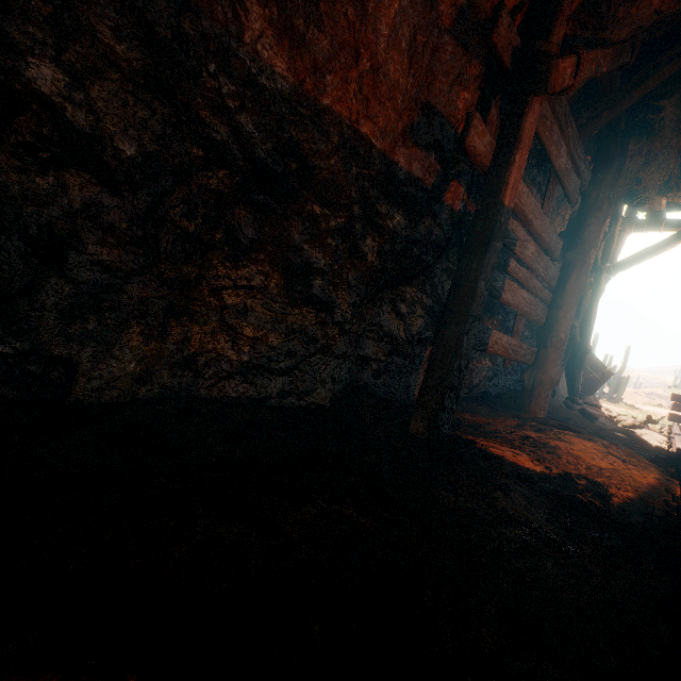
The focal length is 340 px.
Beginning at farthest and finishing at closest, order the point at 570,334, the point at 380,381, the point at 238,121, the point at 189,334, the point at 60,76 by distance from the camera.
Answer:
the point at 570,334 → the point at 380,381 → the point at 189,334 → the point at 238,121 → the point at 60,76

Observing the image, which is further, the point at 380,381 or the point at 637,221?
the point at 637,221

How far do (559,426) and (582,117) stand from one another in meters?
3.49

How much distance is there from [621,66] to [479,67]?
1.90 meters

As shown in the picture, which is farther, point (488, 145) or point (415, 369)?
point (415, 369)

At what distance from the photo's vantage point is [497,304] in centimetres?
490

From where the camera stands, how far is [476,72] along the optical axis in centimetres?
260

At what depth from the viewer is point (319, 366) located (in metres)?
2.85

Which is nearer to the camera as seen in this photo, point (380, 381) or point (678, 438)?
point (380, 381)

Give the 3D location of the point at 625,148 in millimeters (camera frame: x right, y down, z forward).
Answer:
(3523, -2377, 4215)

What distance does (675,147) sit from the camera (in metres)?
3.96

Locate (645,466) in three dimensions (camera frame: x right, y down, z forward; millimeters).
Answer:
(2845, 1177, 3178)

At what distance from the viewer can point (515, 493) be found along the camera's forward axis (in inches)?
78.4

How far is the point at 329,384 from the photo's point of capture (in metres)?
3.00

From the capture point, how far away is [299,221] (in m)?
2.36

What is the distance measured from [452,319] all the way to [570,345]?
15.0 feet

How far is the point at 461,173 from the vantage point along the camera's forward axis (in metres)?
3.02

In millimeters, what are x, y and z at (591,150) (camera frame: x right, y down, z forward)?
(3496, -2650, 4750)

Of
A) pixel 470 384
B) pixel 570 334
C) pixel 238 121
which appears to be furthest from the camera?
pixel 570 334

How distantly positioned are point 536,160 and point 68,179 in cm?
467

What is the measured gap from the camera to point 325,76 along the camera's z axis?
2.04 meters

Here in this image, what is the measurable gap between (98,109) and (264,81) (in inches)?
34.7

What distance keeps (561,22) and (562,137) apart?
1.29m
